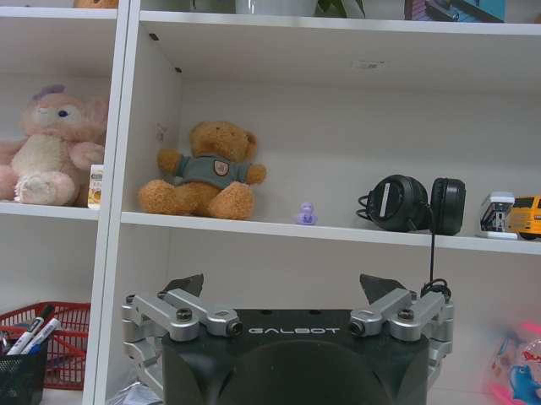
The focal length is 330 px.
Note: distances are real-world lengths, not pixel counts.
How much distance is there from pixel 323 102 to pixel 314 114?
1.37 inches

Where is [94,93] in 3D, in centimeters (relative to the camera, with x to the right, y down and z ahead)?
(-41.9, -27.4, 80.0)

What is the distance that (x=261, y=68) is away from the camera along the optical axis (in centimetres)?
70.0

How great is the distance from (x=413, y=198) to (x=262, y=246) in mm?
352

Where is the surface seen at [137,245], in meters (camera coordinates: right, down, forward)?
(-0.239, 0.074, 0.612)

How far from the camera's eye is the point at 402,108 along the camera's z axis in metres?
0.748

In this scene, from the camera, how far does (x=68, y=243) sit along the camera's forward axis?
2.596 ft

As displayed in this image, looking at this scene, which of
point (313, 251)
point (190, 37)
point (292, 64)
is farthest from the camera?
point (313, 251)

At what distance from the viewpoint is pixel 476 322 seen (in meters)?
0.722

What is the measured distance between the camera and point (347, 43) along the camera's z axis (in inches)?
22.53

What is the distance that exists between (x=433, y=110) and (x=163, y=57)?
59.6 cm

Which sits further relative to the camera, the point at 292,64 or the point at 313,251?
the point at 313,251

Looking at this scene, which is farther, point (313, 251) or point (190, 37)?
point (313, 251)

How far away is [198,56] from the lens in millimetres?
663

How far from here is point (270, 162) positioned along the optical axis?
0.764m

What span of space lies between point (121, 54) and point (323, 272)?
23.04 inches

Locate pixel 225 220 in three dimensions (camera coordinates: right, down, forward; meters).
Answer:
(-0.066, 0.024, 0.531)

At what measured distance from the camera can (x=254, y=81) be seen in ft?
2.524

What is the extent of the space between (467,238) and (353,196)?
0.275 metres

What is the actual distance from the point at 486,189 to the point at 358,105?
340mm

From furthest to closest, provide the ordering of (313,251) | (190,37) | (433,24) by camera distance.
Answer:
(313,251), (190,37), (433,24)

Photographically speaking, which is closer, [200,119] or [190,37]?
[190,37]

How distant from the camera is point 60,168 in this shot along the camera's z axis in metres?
0.673
